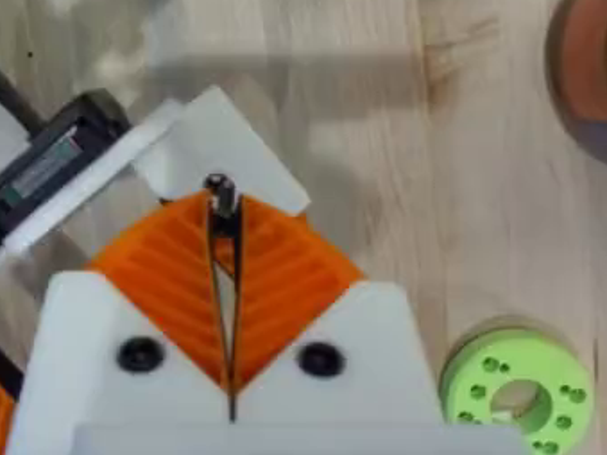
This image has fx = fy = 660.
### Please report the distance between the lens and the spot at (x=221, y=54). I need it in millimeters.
386

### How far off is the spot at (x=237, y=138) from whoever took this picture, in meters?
0.22

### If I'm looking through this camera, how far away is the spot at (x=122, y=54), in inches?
15

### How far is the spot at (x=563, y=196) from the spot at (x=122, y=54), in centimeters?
28

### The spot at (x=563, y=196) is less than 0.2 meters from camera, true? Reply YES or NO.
NO

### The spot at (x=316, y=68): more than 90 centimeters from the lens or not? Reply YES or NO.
NO

